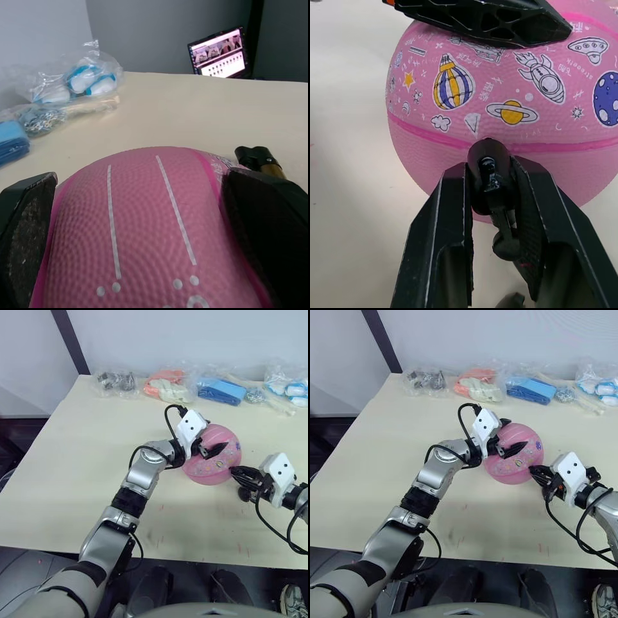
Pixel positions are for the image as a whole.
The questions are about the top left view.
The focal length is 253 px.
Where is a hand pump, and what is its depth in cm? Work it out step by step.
Location: (262, 161)
Opposite edges: (234, 151), (279, 165)
Size in the image = sqrt((279 - 234)^2 + (165 - 151)^2) = 47 px
Physical size ≈ 5.6 cm
Distance = focal length * physical size / size in the image = 253 * 5.6 / 47 = 30.1 cm
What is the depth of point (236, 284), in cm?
6.8
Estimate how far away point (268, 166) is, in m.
0.294
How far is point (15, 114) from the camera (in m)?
0.526
